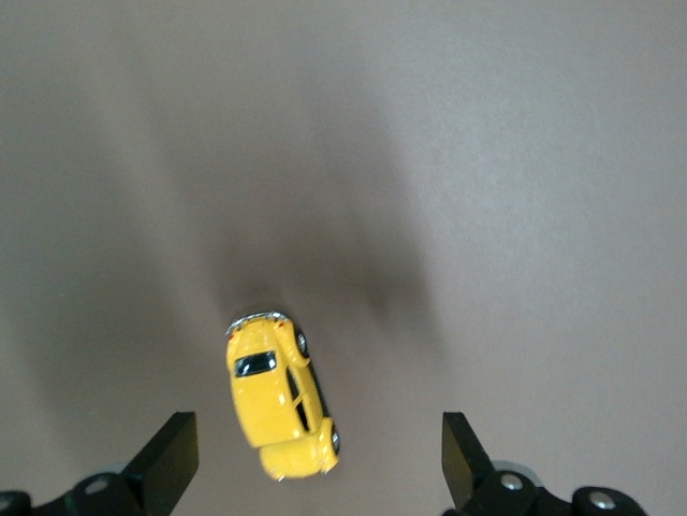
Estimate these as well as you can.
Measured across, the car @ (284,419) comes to 51 mm.
